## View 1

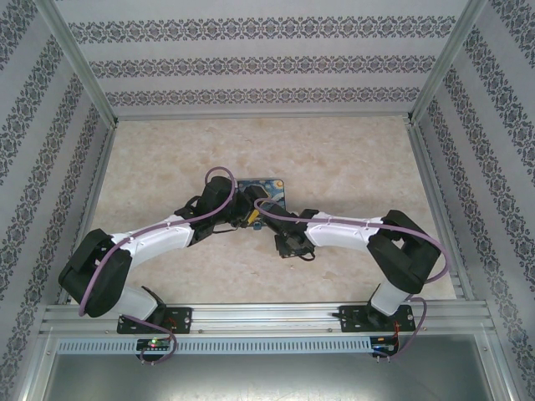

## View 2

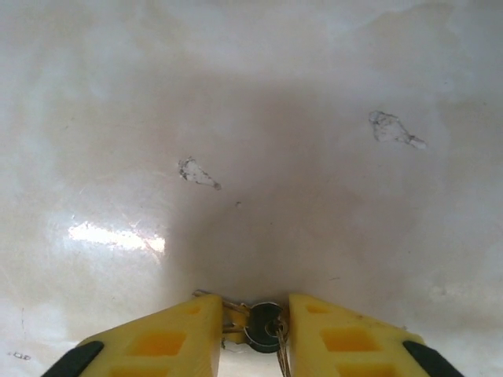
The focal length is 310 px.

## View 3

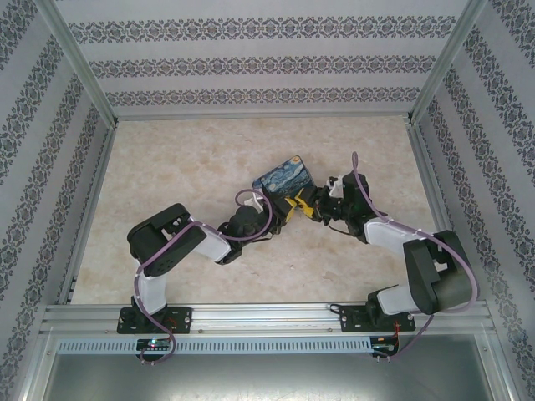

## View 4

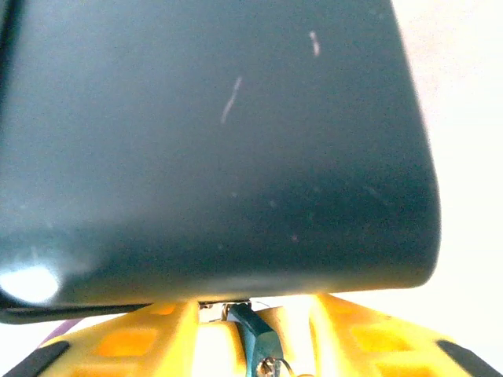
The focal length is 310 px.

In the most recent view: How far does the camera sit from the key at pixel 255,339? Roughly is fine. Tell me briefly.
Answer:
Roughly 4 inches.
